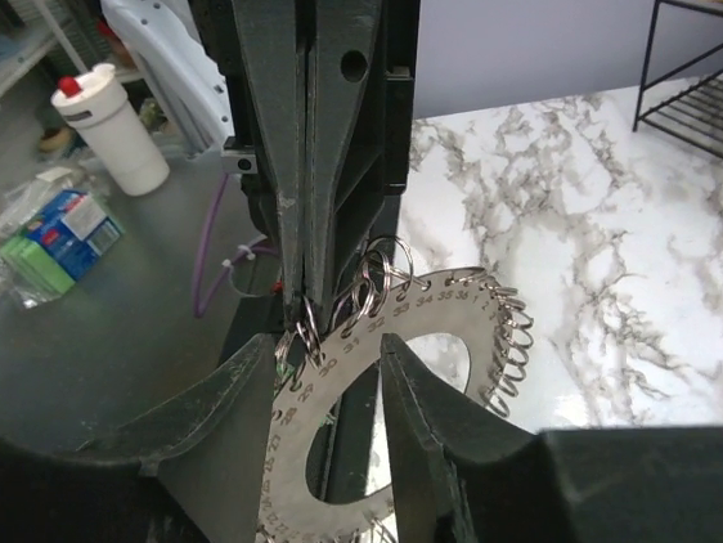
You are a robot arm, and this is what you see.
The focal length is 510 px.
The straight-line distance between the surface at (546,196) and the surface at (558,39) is 0.23 m.
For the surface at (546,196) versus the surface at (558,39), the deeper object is the surface at (558,39).
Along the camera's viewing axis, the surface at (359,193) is 0.20 m out.
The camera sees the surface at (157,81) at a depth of 0.69 m.
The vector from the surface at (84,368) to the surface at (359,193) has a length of 0.47 m.
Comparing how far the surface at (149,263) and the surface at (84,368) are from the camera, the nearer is the surface at (84,368).
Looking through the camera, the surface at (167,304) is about 0.57 m away.
